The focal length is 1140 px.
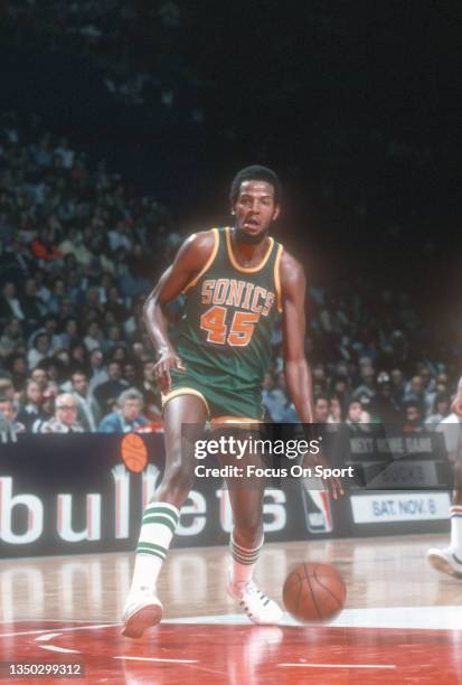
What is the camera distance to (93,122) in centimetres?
2145

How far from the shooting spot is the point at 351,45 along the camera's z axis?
20672 millimetres

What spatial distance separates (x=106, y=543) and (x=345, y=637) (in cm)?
677

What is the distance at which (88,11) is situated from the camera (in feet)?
70.6

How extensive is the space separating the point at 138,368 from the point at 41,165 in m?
5.54

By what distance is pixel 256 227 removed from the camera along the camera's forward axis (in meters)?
5.91

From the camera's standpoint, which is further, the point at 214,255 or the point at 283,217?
the point at 283,217

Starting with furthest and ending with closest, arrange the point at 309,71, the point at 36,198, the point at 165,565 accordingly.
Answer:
the point at 309,71 → the point at 36,198 → the point at 165,565

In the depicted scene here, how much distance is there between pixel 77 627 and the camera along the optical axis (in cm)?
614

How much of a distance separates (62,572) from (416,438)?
5.81 m

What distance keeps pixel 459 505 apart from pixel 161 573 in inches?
114

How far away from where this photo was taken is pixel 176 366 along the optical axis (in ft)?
18.5

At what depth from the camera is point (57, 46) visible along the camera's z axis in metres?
21.3

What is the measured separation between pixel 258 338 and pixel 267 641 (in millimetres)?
1608

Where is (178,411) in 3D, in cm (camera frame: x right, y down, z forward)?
(-26, 35, 573)

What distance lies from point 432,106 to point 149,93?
18.4 ft

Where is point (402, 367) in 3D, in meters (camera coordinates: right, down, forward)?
(2.87, 0.42, 19.14)

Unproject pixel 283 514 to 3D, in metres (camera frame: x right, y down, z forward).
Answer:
(0.62, 2.02, 13.42)

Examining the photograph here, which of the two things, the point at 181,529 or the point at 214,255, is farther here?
the point at 181,529

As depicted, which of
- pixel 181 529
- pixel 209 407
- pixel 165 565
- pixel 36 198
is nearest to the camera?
pixel 209 407

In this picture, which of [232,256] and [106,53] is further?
[106,53]

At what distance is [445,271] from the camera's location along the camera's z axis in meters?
21.8

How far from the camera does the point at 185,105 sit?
2286 cm
